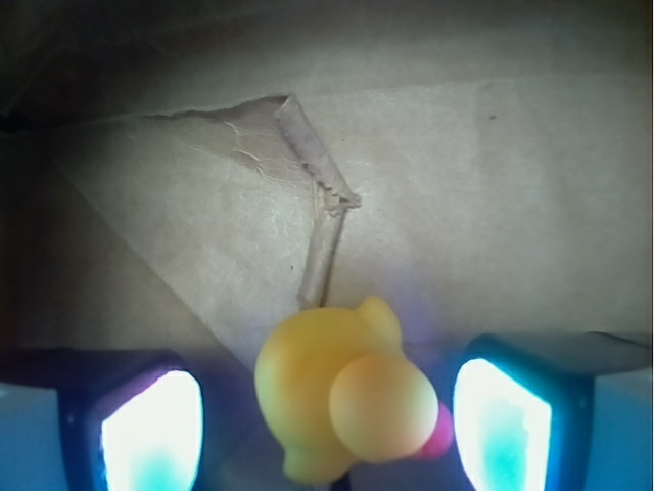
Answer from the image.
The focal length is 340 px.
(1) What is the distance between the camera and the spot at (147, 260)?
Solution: 10.3 centimetres
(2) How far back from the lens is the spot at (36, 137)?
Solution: 11.5 centimetres
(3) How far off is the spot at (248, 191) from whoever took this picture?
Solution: 9.8 centimetres
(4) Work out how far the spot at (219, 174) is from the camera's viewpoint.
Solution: 10.1 centimetres
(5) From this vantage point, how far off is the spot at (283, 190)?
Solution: 9.7 centimetres
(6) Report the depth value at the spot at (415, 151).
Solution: 9.1 centimetres
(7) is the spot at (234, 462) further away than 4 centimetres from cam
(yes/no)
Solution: yes
